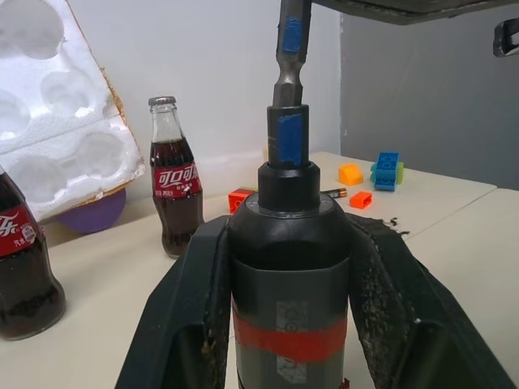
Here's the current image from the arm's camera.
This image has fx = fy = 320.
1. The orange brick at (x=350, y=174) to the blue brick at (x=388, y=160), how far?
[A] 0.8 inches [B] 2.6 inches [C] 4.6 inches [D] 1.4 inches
[B]
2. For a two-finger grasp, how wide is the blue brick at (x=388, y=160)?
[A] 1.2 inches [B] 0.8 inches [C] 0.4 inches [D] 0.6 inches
[A]
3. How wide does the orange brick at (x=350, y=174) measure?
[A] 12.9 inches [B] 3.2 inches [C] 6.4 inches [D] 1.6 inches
[D]
